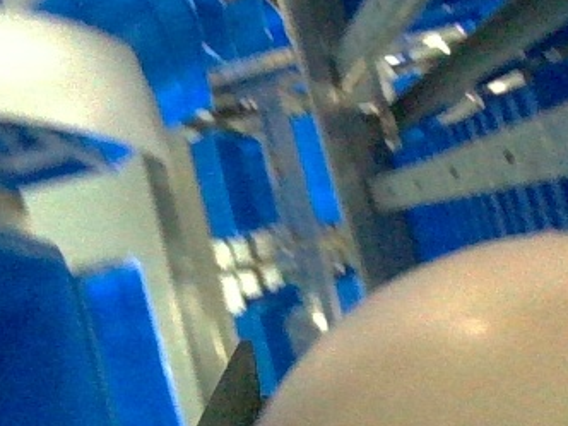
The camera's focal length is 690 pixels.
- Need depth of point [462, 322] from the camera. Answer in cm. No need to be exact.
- 8 cm.
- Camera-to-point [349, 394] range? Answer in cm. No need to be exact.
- 8 cm.
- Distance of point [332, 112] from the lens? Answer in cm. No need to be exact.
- 92 cm.
